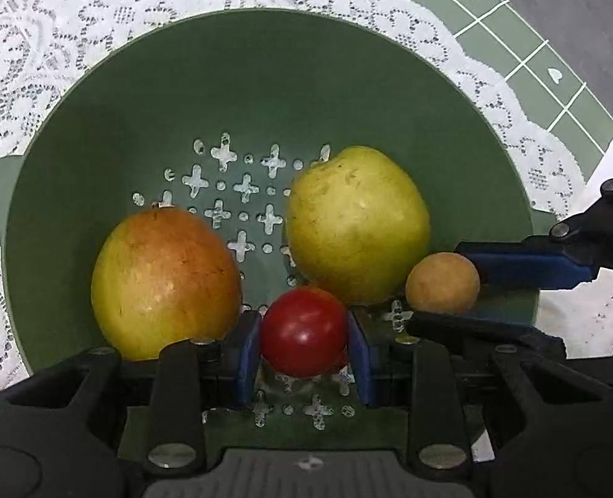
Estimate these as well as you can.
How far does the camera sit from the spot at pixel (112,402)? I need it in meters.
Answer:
0.086
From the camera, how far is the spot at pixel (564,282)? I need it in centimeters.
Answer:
14.5
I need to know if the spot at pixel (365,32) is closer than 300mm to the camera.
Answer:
yes
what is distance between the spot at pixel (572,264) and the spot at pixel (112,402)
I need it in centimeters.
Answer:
14.2
